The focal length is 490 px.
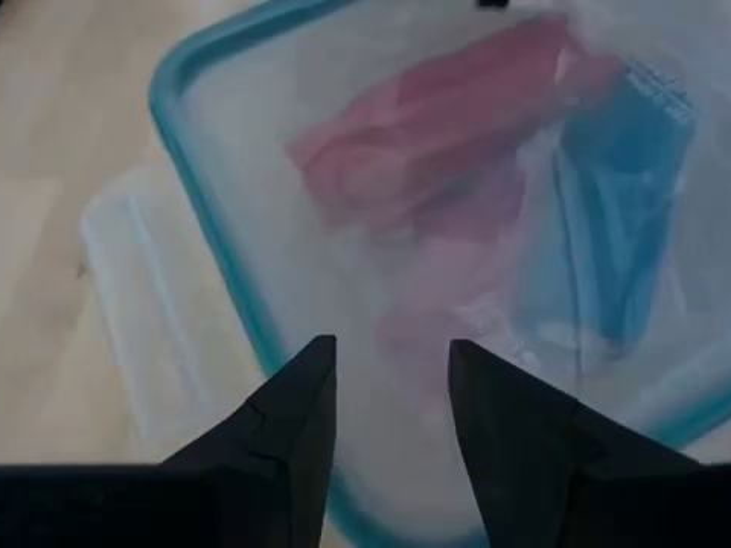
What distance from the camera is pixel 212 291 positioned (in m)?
0.232

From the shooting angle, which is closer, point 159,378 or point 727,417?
point 727,417

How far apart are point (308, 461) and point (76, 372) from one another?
7.56 inches

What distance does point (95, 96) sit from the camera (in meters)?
0.305

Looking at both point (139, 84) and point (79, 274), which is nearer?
point (79, 274)

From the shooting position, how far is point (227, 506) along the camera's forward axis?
1.51 inches

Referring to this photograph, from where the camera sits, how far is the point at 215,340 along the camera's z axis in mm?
220

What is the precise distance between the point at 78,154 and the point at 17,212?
47 millimetres

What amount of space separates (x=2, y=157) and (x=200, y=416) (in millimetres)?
217

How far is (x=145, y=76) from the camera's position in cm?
30.7

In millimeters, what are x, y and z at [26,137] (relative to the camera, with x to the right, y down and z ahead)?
(-209, -84, 295)

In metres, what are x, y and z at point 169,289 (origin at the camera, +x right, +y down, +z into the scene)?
(-0.095, 0.008, 0.235)

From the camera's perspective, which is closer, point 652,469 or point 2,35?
point 652,469

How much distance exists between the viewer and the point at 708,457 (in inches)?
7.01

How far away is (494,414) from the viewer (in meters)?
0.081

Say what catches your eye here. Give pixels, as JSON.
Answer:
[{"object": "blue bandage", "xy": [614, 229]}]

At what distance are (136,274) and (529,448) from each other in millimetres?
220

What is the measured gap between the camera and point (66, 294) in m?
0.239
